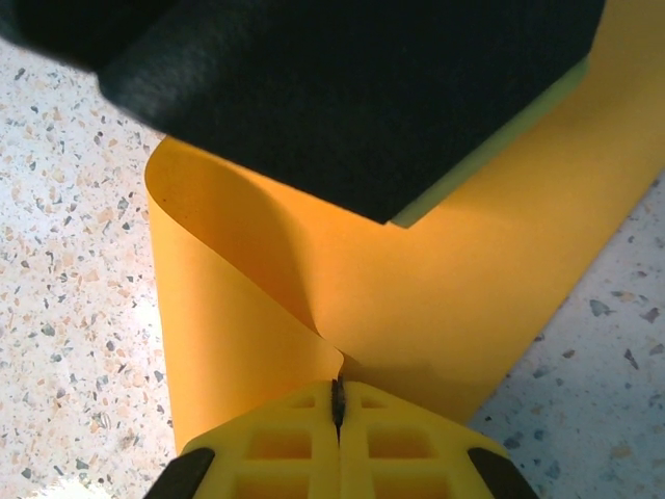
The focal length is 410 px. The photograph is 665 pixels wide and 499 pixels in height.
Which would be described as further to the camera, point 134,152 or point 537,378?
point 134,152

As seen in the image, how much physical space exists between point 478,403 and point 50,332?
0.12 meters

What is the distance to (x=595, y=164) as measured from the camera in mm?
86

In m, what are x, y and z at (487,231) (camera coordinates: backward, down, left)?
(-0.090, -0.005, -0.034)

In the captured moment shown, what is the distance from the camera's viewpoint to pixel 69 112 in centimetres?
11.7

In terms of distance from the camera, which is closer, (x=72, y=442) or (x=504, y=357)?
(x=504, y=357)

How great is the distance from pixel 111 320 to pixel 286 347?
0.168ft

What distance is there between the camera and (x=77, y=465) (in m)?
0.11

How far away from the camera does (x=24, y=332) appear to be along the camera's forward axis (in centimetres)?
11.5

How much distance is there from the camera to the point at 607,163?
0.281ft

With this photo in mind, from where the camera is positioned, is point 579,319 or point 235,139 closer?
point 235,139

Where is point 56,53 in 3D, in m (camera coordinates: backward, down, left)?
(-0.033, -0.016, 0.023)

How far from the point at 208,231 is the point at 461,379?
6.9 cm

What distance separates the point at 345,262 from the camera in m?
0.10

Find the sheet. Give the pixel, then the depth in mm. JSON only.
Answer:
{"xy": [240, 343], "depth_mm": 94}

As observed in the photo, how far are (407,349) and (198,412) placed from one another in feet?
0.17

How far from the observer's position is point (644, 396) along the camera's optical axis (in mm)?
84

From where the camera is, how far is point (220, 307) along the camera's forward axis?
9.4 centimetres
